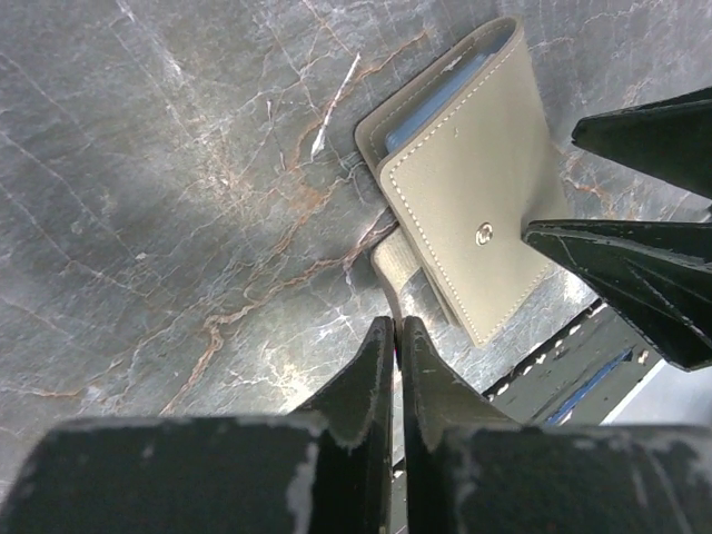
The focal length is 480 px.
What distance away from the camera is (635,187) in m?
0.27

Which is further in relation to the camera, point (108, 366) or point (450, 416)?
point (108, 366)

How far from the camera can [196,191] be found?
131mm

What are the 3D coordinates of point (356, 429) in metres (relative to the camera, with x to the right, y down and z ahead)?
(0.000, 0.024, 0.070)

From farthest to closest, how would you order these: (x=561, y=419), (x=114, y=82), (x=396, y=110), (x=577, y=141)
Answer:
(x=561, y=419) > (x=577, y=141) > (x=396, y=110) > (x=114, y=82)

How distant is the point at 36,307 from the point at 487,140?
13.6 cm

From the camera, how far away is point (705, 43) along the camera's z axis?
266mm

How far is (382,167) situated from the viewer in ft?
0.46

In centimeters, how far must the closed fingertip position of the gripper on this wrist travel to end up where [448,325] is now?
6.8

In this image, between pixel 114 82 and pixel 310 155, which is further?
pixel 310 155

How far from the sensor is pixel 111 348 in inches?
5.21

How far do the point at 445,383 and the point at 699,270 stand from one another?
0.365ft

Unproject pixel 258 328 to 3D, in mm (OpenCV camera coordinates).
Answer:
(-30, 20, 156)

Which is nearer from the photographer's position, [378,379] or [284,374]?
[378,379]

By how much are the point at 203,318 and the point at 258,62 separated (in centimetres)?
7.3

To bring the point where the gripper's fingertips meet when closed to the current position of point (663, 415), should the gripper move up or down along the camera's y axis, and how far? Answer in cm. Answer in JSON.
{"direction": "down", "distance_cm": 13.1}

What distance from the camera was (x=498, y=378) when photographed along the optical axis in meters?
0.25

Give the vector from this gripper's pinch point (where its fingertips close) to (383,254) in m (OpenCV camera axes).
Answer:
(-0.003, -0.024, 0.026)

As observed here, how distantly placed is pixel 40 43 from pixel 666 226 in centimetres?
17.2

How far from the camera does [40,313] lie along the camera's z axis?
0.396 feet

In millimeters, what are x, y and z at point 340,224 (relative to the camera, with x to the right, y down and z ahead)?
(-5, -14, 161)

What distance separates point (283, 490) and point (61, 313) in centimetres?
11.3

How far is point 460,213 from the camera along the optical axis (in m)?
0.16

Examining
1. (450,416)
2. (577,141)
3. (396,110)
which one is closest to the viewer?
(450,416)

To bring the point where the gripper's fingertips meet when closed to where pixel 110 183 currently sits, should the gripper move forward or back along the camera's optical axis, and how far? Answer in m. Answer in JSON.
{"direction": "back", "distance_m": 0.029}

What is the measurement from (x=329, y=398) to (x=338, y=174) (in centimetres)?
8.6

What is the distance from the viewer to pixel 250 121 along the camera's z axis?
0.13 metres
